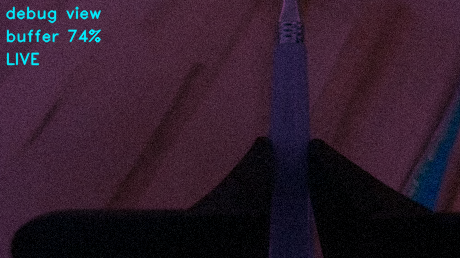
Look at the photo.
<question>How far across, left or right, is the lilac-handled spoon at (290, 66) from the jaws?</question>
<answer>Left by 0.1 cm</answer>
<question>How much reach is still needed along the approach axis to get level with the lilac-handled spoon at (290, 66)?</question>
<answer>2.0 cm</answer>
